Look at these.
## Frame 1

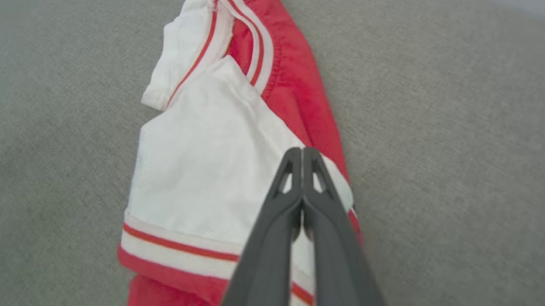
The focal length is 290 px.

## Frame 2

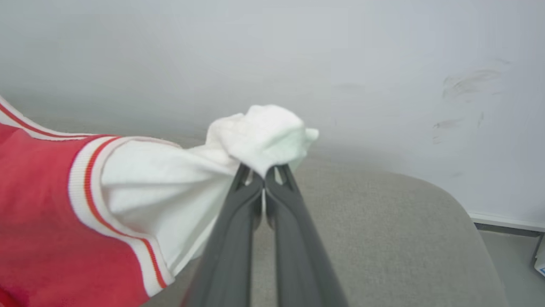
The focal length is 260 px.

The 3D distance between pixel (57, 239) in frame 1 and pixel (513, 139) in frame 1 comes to 31.6 centimetres.
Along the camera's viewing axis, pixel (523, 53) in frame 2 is 39.8 centimetres out.
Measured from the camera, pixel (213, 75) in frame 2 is 48.0 centimetres away.
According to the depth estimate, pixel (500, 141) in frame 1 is 17.1 centimetres from the camera.
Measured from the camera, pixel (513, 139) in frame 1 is 17.1 centimetres away.
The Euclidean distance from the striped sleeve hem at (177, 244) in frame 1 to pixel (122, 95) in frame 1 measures 15.5 centimetres.
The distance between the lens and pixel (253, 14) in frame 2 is 39.0 centimetres.
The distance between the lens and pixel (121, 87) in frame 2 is 52.1 centimetres.
